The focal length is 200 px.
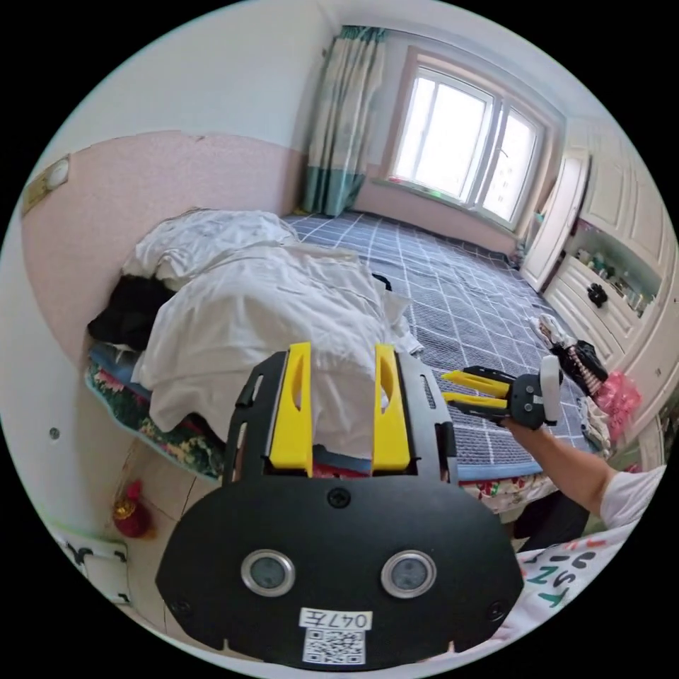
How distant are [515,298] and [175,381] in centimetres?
192.9

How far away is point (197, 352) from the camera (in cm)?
24.4

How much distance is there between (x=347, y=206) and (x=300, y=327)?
2.06 metres

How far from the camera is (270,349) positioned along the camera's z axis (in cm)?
26.7

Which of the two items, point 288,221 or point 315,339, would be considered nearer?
point 315,339

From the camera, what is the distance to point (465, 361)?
1.957 feet

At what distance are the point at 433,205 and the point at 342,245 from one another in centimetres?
140.2

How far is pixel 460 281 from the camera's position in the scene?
43.91 inches

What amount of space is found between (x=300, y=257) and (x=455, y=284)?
980 mm

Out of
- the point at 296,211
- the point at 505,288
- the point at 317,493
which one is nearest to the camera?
the point at 317,493

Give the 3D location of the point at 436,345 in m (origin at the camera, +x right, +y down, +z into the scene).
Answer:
(0.316, 0.000, 0.620)

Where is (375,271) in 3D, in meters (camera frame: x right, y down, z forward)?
(0.164, -0.352, 0.911)

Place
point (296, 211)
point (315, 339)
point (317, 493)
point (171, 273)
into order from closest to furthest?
point (317, 493), point (315, 339), point (171, 273), point (296, 211)

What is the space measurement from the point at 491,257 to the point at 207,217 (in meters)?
2.65

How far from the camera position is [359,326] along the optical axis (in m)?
0.36

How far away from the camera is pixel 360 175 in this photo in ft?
5.05

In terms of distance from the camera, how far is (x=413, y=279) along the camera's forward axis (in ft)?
3.09

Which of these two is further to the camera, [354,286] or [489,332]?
[489,332]

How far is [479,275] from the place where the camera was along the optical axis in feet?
4.30

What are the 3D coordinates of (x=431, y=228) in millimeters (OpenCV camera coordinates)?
(980, -1280, 1845)

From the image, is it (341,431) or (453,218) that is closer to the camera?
(341,431)

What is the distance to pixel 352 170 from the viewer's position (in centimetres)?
145.3

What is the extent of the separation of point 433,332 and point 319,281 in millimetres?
454
